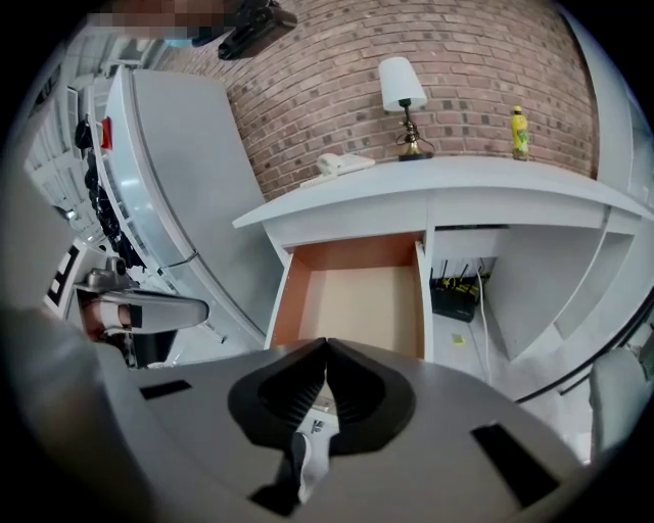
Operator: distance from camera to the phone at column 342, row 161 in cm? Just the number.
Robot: 45.8
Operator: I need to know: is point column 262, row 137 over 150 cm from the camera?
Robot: No.
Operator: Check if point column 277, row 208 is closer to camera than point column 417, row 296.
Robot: Yes.
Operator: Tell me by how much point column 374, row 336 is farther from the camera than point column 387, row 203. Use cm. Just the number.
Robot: 9.8
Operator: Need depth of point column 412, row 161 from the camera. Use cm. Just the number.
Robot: 43.6
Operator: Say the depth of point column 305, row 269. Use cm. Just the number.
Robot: 42.3
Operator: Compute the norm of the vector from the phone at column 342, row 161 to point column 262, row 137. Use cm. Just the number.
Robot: 57.7
